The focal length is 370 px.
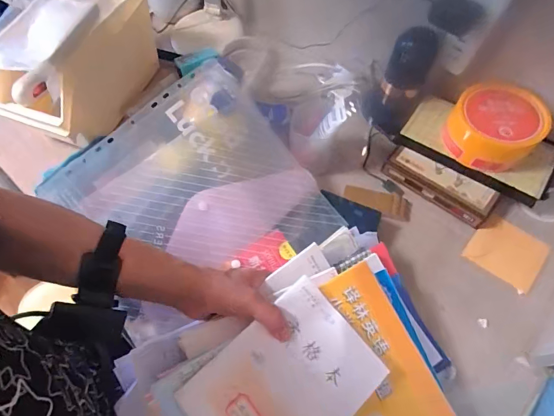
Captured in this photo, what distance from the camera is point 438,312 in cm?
52.2

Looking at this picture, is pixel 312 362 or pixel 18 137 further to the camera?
pixel 18 137

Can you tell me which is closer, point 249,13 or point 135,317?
point 135,317

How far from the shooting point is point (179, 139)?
0.49m

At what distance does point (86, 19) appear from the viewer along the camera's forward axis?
1.692 feet

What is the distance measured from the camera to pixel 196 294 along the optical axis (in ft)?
1.21

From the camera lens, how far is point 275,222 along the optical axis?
0.52 meters

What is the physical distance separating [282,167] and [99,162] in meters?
0.25

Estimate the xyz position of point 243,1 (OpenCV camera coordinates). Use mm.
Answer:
(-75, -447, 781)

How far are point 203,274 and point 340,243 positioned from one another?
0.19 meters

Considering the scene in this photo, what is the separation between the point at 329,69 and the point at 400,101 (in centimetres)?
15.2

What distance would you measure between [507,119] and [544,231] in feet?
0.57

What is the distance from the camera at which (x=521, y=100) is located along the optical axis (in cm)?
52.1

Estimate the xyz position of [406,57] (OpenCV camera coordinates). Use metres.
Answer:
(0.184, -0.218, 0.552)

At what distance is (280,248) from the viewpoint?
51.1cm

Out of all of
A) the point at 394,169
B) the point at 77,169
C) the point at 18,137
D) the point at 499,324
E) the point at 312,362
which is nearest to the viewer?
the point at 312,362

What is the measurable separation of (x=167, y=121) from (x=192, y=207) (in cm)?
12.1

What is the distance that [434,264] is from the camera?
0.55 metres

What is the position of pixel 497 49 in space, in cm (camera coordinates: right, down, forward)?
(28.5, -20.7, 51.2)

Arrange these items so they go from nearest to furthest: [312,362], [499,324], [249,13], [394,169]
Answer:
[312,362] < [499,324] < [394,169] < [249,13]

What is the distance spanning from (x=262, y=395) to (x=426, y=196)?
37.6 cm

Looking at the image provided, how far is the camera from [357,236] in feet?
1.59

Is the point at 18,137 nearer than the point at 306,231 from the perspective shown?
No
